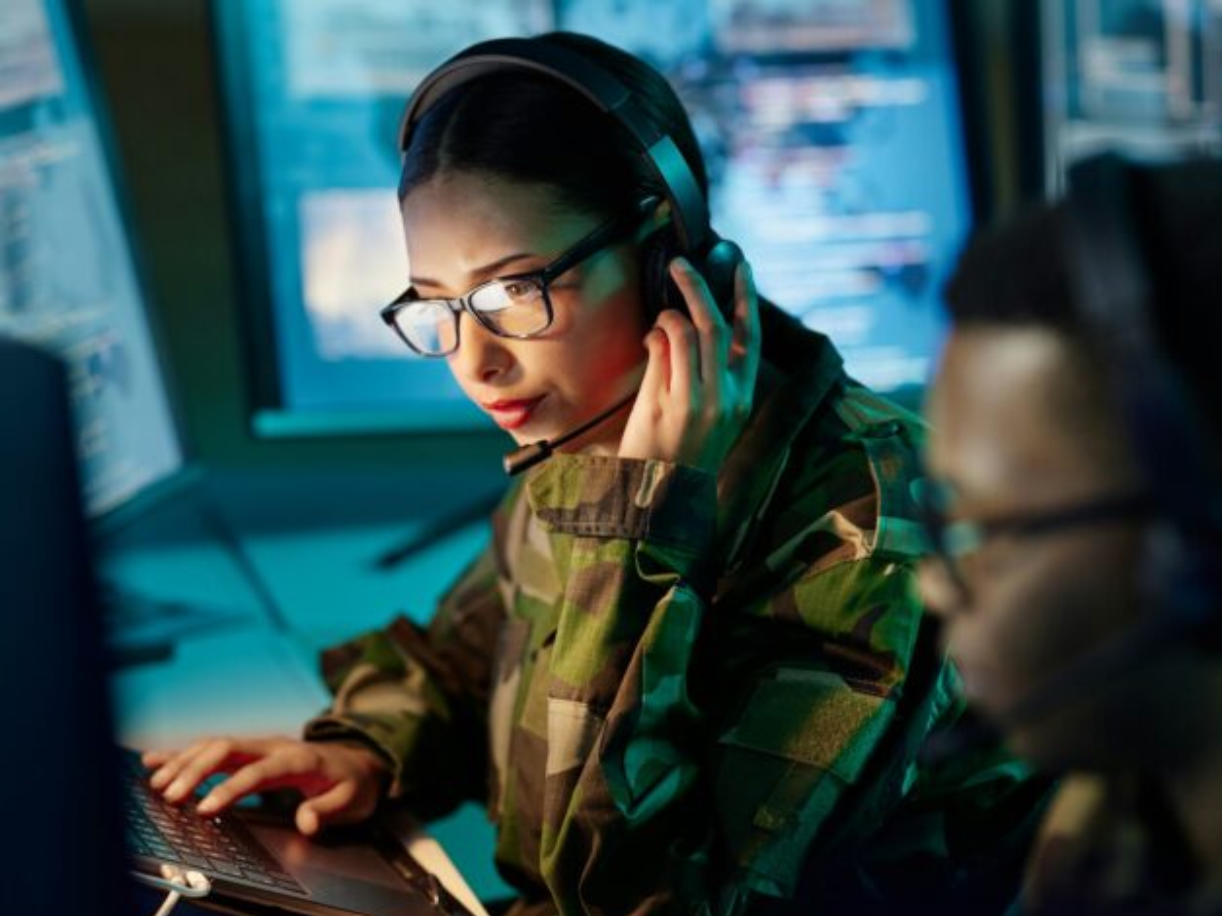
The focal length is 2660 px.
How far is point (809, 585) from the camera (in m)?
1.482
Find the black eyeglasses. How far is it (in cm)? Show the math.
Location: (501, 297)
Opposite edges: (404, 342), (659, 201)
Apparent size = sqrt((659 - 404)^2 + (342 - 201)^2) = 291 px
Physical size: about 16.5 cm
Distance from the camera = focal length * physical size / apparent size = 2660 * 16.5 / 291 = 150.8 cm
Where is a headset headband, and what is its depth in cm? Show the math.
Location: (1133, 336)
Opposite edges: (1082, 160), (1191, 531)
Apparent size = sqrt((1191 - 1082)^2 + (531 - 160)^2) = 387 px
Physical size: about 14.8 cm
Distance from the camera = focal length * physical size / apparent size = 2660 * 14.8 / 387 = 101.7 cm
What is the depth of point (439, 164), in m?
1.497
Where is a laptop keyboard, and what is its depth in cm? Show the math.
Location: (197, 840)
Opposite edges: (125, 805), (306, 893)
Apparent size = sqrt((306 - 125)^2 + (893 - 805)^2) = 201 px
Physical size: about 11.6 cm
Distance from the camera = focal length * physical size / apparent size = 2660 * 11.6 / 201 = 153.5 cm
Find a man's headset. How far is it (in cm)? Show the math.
Location: (1199, 513)
Opposite edges: (1098, 158), (1211, 649)
Apparent size = sqrt((1211 - 1098)^2 + (649 - 158)^2) = 504 px
Physical size: about 19.2 cm
Distance from the camera = focal length * physical size / apparent size = 2660 * 19.2 / 504 = 101.3 cm
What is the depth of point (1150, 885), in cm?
108.5
